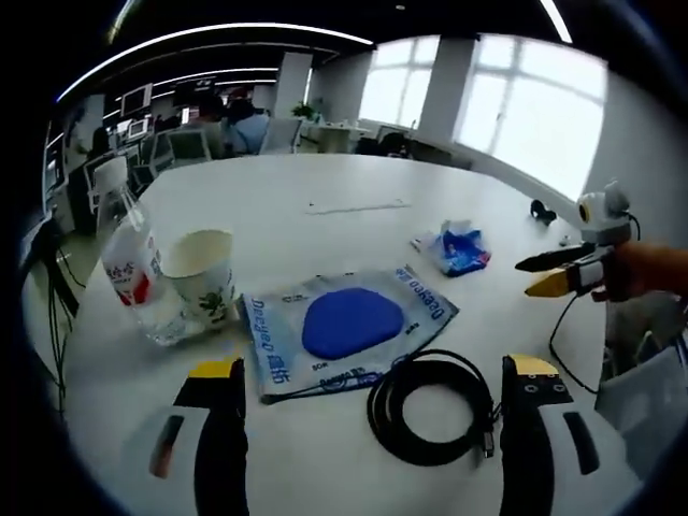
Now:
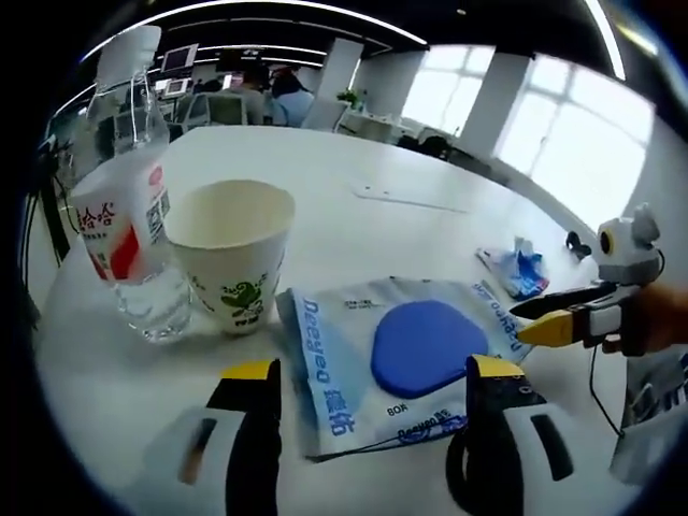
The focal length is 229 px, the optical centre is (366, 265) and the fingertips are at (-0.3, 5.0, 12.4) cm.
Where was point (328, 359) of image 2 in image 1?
[271, 336]
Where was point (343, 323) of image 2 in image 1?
[282, 312]
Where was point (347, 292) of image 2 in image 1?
[285, 291]
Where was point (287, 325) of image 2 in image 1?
[242, 317]
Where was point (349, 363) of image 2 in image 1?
[286, 338]
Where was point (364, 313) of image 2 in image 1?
[297, 304]
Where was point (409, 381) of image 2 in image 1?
[331, 347]
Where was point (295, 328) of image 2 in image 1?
[246, 318]
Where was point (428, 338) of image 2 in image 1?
[346, 315]
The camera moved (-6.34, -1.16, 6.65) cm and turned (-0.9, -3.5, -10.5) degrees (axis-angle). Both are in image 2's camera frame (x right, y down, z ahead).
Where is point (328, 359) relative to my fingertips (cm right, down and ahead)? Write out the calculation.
In image 1: (271, 336)
Lens distortion: too large to triangulate
Estimated depth ≈ 13.0 cm
Right of the camera ≈ -2.4 cm
Down from the camera ≈ 5.7 cm
Offset = (right, down, depth) - fingertips = (-2.4, 5.7, 13.0) - (-0.3, 5.0, 12.4) = (-2.1, 0.7, 0.6) cm
Is that point where the fingertips would close? maybe
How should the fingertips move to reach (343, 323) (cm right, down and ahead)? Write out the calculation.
In image 1: (282, 312)
Lens distortion: too large to triangulate
Estimated depth ≈ 15.0 cm
Right of the camera = (x - centre x) × depth / focal length = (343 - 366) × 15.0 / 229 = -1.5 cm
Down from the camera = (y - centre y) × depth / focal length = (323 - 265) × 15.0 / 229 = 3.8 cm
Offset = (right, down, depth) - fingertips = (-1.5, 3.8, 15.0) - (-0.3, 5.0, 12.4) = (-1.2, -1.2, 2.6) cm
Is that point where the fingertips would close? no
